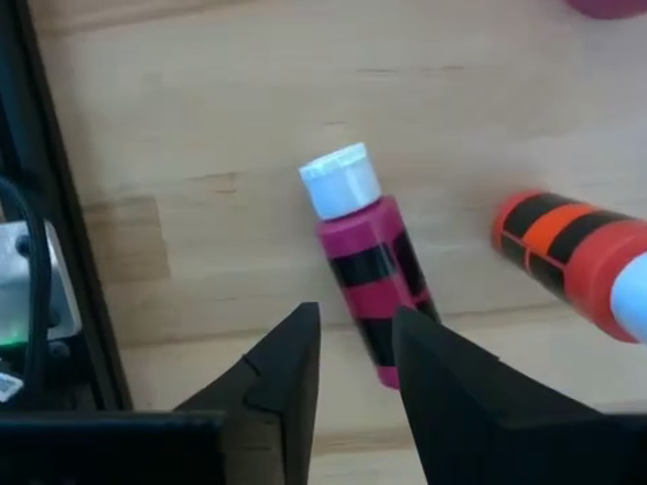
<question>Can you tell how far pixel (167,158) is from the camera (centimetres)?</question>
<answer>18.8</answer>
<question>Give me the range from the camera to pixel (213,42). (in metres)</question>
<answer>0.176</answer>
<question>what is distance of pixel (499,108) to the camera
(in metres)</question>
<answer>0.182</answer>
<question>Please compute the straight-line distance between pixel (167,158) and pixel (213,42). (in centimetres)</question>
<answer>5.2</answer>
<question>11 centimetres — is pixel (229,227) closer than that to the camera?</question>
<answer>no</answer>
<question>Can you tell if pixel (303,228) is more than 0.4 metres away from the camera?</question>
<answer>no</answer>
